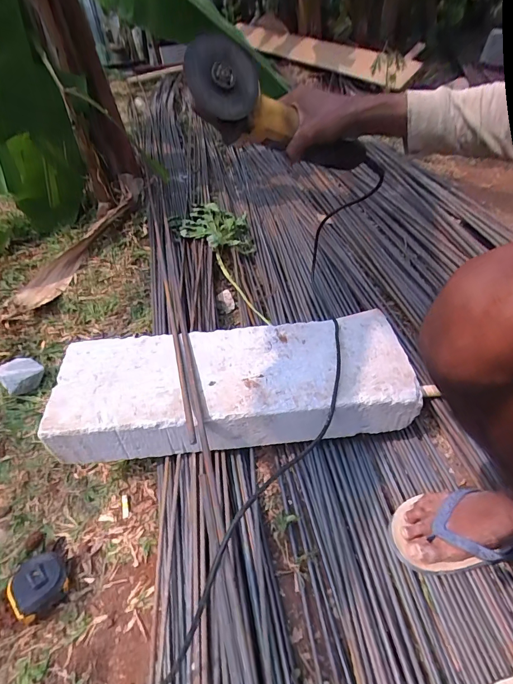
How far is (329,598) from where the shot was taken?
20.83 inches

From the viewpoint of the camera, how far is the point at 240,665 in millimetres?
446

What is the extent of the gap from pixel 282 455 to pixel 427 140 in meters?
0.546

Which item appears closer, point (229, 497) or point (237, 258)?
point (229, 497)

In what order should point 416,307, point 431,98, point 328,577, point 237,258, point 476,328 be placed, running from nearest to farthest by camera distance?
point 476,328 → point 431,98 → point 328,577 → point 416,307 → point 237,258

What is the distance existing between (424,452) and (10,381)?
90.9 cm

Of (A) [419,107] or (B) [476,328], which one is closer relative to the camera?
(B) [476,328]

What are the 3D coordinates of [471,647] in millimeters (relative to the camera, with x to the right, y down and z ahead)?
(279, 397, 483)

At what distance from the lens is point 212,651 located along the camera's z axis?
441 millimetres

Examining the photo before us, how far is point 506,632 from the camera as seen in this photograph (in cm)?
48.9

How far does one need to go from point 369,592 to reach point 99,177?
1389mm

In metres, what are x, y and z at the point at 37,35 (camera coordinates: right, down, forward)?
(-0.619, -0.867, 1.055)

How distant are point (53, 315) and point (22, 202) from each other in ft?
1.833

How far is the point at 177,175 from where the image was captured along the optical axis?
5.101 feet

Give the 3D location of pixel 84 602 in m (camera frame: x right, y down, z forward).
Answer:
(-0.262, 0.397, 0.568)

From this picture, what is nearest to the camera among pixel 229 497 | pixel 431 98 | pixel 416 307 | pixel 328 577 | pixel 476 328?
pixel 476 328

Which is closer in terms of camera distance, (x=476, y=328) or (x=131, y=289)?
(x=476, y=328)

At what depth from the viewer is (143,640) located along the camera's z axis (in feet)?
1.743

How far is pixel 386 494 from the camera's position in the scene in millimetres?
628

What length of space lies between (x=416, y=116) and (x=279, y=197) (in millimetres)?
1014

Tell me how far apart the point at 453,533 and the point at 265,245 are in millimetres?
914

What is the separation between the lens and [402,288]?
1046mm

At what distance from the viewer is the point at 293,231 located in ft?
4.136
